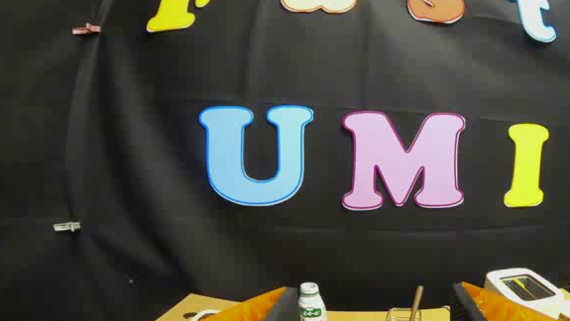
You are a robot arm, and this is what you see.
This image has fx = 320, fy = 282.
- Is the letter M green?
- No, it's pinkish purple.
- The spot seen at (x=527, y=287) — depth? Round it.
- 17 in
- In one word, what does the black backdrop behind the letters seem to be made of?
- Fabric
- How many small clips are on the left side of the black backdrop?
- Two clips
